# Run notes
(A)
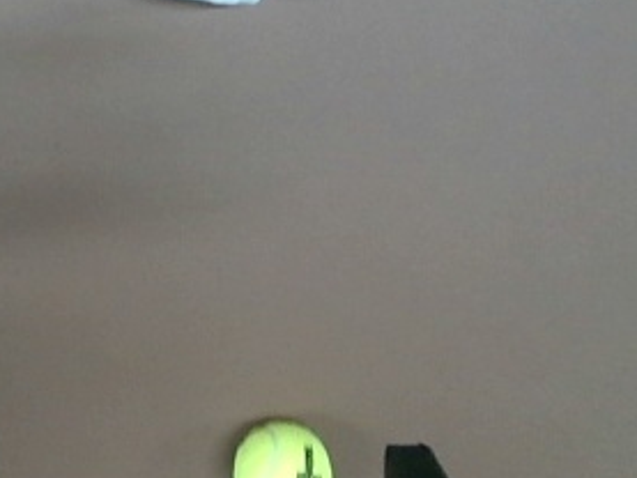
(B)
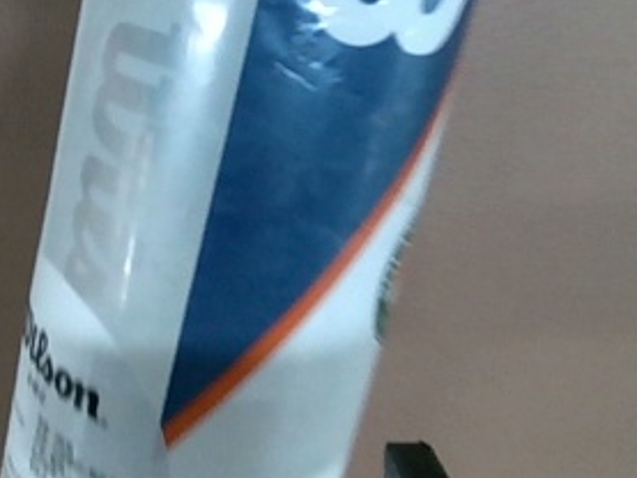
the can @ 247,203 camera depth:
13.9cm.
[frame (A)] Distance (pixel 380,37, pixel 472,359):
24.1cm.
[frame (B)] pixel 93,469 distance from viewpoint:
15.7cm.
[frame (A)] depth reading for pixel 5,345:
61.0cm.
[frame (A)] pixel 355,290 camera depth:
63.2cm.
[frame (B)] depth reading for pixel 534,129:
22.6cm.
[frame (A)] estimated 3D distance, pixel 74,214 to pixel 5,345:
11.0cm.
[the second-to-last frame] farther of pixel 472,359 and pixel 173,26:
Pixel 472,359.
